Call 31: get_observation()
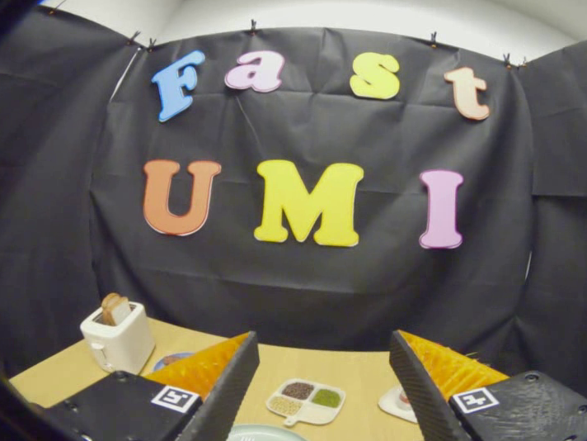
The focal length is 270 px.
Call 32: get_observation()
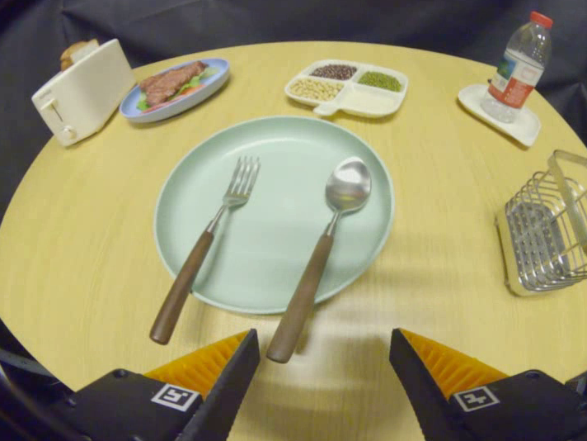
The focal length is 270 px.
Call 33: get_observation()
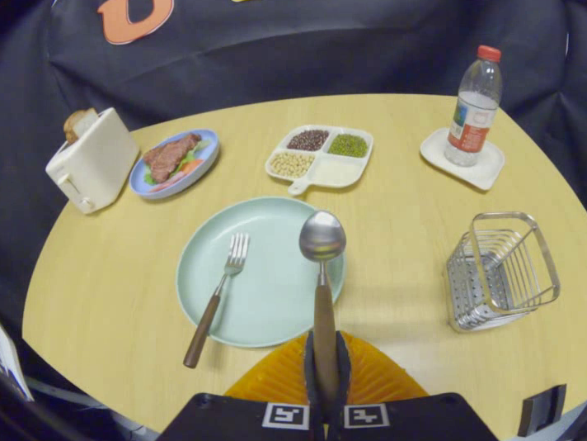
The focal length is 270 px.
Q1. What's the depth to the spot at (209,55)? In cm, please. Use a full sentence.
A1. The image puts the spot at (209,55) at a depth of 58.4 cm.

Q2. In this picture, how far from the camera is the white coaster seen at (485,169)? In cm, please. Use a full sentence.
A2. The scene depth at the white coaster seen at (485,169) is 33.3 cm.

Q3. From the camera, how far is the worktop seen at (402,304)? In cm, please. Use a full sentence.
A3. The estimated depth of the worktop seen at (402,304) from the camera is 25.1 cm.

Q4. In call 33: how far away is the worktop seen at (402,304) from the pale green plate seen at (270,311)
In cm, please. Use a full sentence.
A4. A string stretched from the pale green plate seen at (270,311) to the worktop seen at (402,304) would measure 14.3 cm.

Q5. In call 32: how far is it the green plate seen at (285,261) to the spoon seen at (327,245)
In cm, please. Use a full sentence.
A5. The 3D distance between the green plate seen at (285,261) and the spoon seen at (327,245) comes to 3.7 cm.

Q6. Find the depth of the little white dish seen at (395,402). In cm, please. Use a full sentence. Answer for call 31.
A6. The little white dish seen at (395,402) is at a depth of 43.6 cm.

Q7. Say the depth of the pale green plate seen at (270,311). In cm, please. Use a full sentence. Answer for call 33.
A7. The z-distance from the camera to the pale green plate seen at (270,311) is 27.6 cm.

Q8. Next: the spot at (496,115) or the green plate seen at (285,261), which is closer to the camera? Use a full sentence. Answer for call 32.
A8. For the spot at (496,115) versus the green plate seen at (285,261), closer to the camera is the green plate seen at (285,261).

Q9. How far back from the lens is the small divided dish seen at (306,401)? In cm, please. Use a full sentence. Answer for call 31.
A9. The scene depth at the small divided dish seen at (306,401) is 46.4 cm.

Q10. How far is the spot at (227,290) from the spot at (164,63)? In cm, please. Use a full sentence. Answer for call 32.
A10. Measured point to point, the spot at (227,290) and the spot at (164,63) are 68.2 cm apart.

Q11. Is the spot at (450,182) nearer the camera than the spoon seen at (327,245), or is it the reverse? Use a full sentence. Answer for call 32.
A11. Out of the spot at (450,182) and the spoon seen at (327,245), closest to the camera is the spoon seen at (327,245).

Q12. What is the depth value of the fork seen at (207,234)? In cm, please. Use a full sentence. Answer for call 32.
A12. The estimated depth of the fork seen at (207,234) from the camera is 20.2 cm.

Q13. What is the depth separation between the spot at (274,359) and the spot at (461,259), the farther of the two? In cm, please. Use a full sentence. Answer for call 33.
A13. The camera's distance to the spot at (461,259) is greater than its distance to the spot at (274,359) by 11.5 cm.

